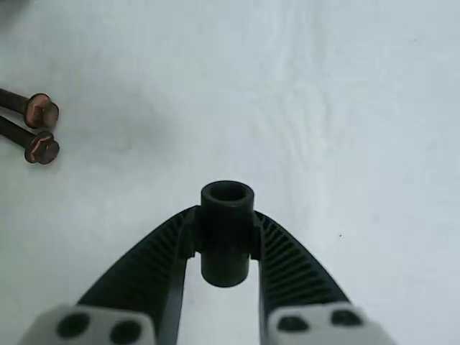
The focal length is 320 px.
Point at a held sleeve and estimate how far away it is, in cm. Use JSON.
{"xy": [227, 241], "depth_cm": 12.0}
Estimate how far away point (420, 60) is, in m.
0.184
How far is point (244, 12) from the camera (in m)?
0.181
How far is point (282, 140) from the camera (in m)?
0.196
